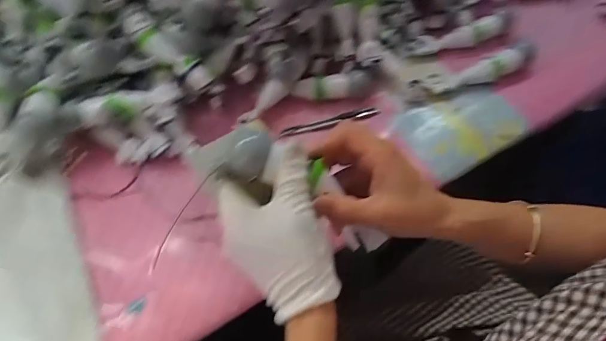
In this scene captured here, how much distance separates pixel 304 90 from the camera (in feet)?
1.722

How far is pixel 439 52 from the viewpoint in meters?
0.576

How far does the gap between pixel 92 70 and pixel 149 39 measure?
0.084 metres

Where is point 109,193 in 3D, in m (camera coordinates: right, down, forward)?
(-0.225, 0.027, 0.474)

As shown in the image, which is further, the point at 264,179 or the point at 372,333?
the point at 372,333

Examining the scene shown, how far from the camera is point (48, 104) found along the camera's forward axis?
44.8 cm

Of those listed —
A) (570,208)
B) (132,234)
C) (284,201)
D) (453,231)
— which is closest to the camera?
(284,201)

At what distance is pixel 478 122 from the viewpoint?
53.3 cm

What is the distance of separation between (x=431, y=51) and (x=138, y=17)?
1.280ft

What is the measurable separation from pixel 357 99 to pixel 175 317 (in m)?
0.340

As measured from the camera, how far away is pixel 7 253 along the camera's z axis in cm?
38.8

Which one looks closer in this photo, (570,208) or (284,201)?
(284,201)

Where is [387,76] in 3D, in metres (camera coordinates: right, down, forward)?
(0.110, -0.123, 0.531)

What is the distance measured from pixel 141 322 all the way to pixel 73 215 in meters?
0.152

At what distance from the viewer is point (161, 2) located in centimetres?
48.4

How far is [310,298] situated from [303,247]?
0.034 meters

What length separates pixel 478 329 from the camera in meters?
0.527

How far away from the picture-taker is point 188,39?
1.602ft

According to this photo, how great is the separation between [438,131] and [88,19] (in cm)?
46.9

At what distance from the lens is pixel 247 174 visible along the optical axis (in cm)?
31.2

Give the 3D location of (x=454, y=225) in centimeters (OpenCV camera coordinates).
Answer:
(12.5, 4.6, 33.6)

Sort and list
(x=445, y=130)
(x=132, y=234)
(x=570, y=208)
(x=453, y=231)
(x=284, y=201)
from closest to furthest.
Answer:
(x=284, y=201)
(x=453, y=231)
(x=570, y=208)
(x=132, y=234)
(x=445, y=130)

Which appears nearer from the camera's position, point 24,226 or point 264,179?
point 264,179
